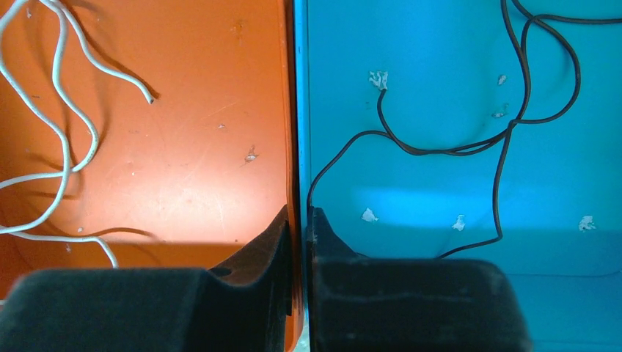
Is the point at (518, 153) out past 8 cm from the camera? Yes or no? yes
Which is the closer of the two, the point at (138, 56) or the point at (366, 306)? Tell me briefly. Looks like the point at (366, 306).
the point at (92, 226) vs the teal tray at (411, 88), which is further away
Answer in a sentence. The point at (92, 226) is the more distant one.
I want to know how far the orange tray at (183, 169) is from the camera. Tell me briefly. 17.2 cm from the camera.
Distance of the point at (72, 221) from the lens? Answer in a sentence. I'd say 18.8 cm.
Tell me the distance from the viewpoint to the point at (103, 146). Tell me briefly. Roughly 17.1 cm from the viewpoint.
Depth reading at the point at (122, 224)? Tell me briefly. Roughly 18.6 cm.
